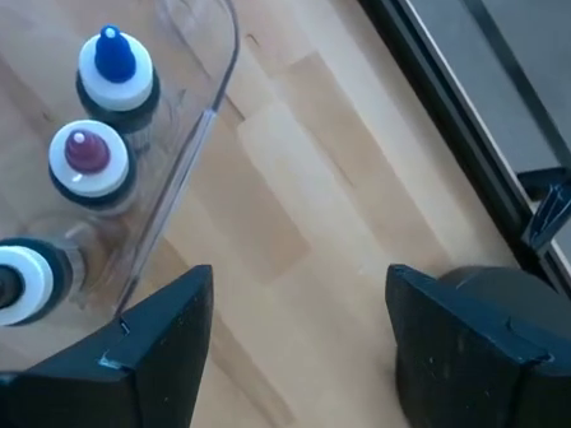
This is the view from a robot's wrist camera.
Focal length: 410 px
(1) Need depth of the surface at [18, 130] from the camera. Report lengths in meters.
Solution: The camera is 0.229 meters from the surface at [18, 130].
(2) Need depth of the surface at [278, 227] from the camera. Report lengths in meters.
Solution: The camera is 0.277 meters from the surface at [278, 227].
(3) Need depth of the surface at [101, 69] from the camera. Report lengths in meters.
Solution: The camera is 0.149 meters from the surface at [101, 69].
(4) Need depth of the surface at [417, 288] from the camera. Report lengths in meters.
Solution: The camera is 0.089 meters from the surface at [417, 288].
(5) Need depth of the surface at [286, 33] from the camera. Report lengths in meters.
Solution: The camera is 0.289 meters from the surface at [286, 33].
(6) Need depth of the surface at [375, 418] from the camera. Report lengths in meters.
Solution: The camera is 0.291 meters from the surface at [375, 418].
